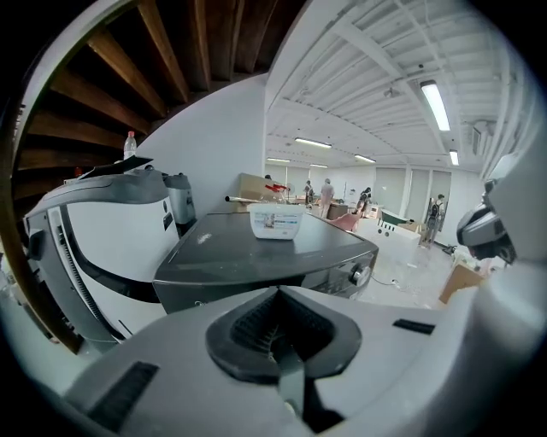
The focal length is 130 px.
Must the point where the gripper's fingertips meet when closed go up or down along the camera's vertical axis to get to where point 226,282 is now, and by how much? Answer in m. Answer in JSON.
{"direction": "down", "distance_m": 0.053}

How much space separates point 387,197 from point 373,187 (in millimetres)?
725

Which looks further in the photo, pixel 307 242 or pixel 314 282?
pixel 307 242

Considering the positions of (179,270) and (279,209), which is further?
(279,209)

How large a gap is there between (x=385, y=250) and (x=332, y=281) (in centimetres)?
306.4

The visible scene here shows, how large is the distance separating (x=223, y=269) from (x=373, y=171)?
621.5cm

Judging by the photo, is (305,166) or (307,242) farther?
(305,166)

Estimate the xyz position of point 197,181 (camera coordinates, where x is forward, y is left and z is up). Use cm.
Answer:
(131.1, 88.1, 45.0)

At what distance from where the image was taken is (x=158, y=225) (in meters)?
0.389

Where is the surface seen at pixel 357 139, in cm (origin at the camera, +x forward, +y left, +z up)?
(288.4, -230.4, 227.2)

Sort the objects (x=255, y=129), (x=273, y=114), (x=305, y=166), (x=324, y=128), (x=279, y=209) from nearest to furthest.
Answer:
(x=279, y=209)
(x=255, y=129)
(x=273, y=114)
(x=324, y=128)
(x=305, y=166)

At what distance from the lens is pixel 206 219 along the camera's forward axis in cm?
53.9

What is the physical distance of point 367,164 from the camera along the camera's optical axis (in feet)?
14.732

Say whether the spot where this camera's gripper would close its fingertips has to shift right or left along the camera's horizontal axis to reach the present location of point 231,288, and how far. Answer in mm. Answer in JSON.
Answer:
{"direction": "left", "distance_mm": 84}

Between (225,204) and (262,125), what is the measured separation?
43.47 inches

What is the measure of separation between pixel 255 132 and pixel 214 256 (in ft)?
5.341

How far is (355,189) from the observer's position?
4930mm

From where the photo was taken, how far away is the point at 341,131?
268.4 cm

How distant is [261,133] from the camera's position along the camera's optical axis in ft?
4.703

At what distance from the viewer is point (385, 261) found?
205.3 centimetres

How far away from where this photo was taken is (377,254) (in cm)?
34.2

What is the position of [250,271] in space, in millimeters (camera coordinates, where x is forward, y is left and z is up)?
(234, 46, -98)

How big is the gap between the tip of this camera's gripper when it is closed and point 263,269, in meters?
0.143

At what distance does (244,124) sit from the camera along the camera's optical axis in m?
1.311

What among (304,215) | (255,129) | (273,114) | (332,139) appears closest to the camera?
(304,215)

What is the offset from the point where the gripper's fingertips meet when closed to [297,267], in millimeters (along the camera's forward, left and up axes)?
(142, -37, -43)

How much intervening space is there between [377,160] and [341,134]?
7.556 feet
